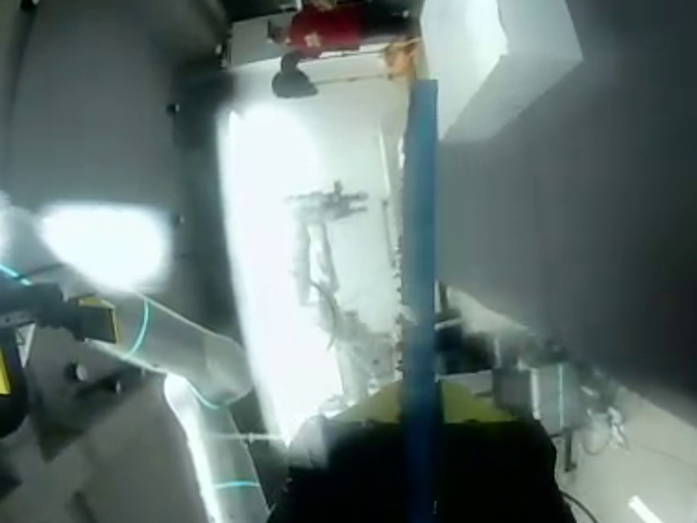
So how far away from us is point column 522, row 394 in this picture in metres?
Roughly 1.8 m.
Find the depth of point column 165, row 93. Use metres.
Depth: 4.0 m.
Is point column 267, row 427 farther from the camera than point column 317, row 322? True or false?
true
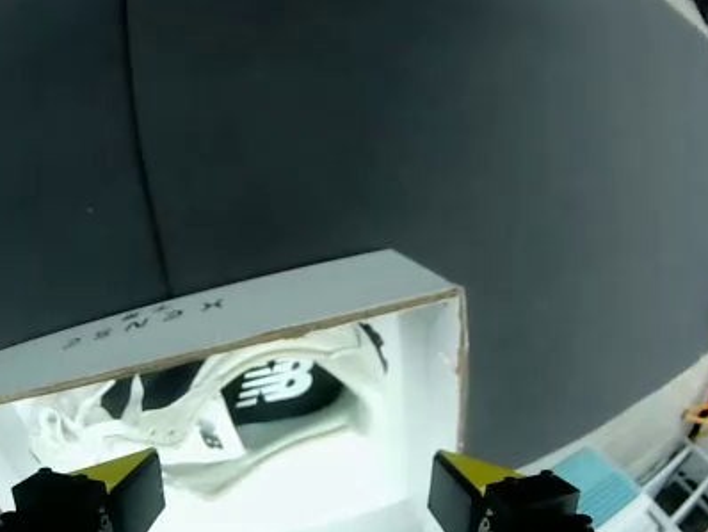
So how far away from us is the white shoebox @ column 191, row 326 in this picture in metres?
Roughly 0.2 m.
Find the depth of point column 463, row 315. Use metres.
Depth: 0.2 m.
Is the white-box sneaker @ column 262, row 399 farther from the camera than point column 333, row 306? True or false?
true
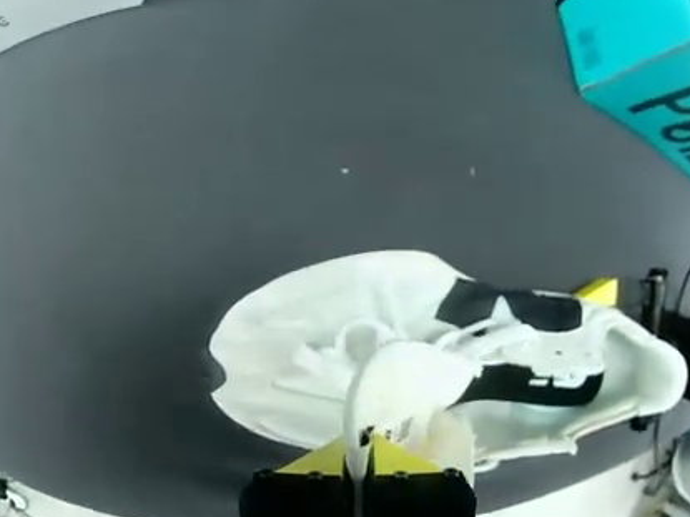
So how far away from us is point column 240, row 230 in this picture in metres?
Roughly 0.2 m.
Find the depth of point column 243, row 210. Use metres.
Depth: 0.2 m.
Is point column 268, row 54 farther from the camera than point column 614, row 107? True or false?
false
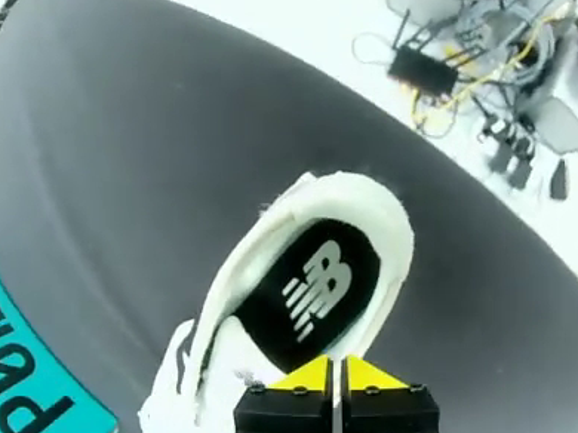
So how far away from us is point column 242, row 175 in this picture in metres?
Roughly 0.2 m.
Find the depth of the white low-top sneaker @ column 368, row 209. Use metres.
Depth: 0.1 m.
